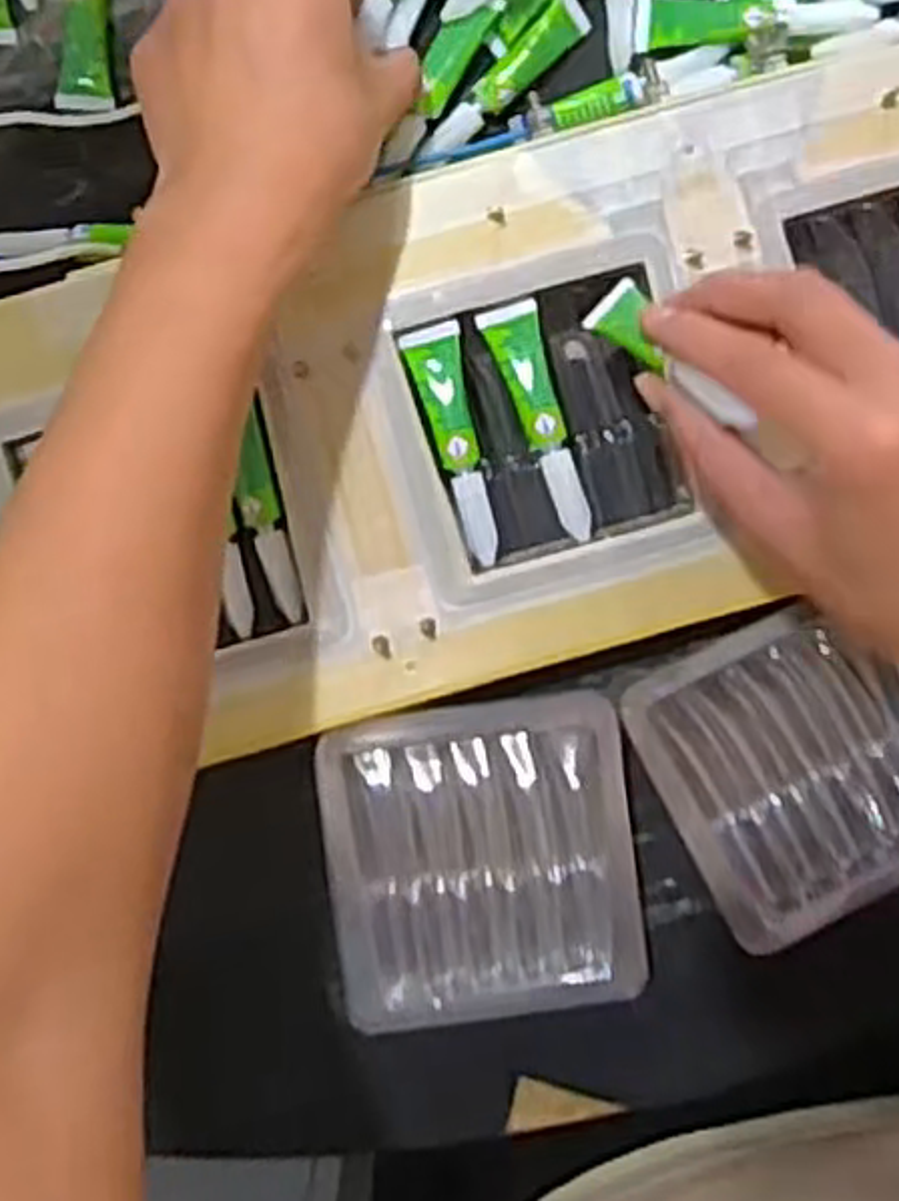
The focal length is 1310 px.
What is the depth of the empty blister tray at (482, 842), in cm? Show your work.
Edge pixels: (460, 707), (502, 1018)
Actual size: about 10.9 cm
Size in pixels = sqrt((502 - 460)^2 + (1018 - 707)^2) = 314 px
Distance from the camera = focal length * actual size / size in pixels = 1310 * 10.9 / 314 = 45.5 cm
